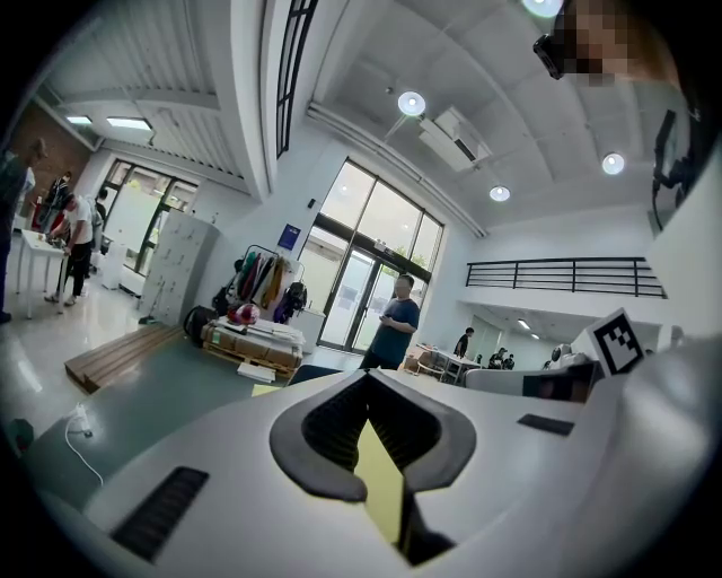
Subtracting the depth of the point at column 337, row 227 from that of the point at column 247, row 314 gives -1.72 m.
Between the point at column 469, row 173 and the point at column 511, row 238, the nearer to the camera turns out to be the point at column 469, row 173.
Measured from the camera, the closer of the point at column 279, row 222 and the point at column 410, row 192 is the point at column 279, row 222.
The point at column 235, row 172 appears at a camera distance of 2.33 m.
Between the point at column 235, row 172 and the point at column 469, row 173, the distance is 5.31 m.
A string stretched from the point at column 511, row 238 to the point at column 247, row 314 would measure 6.61 m.
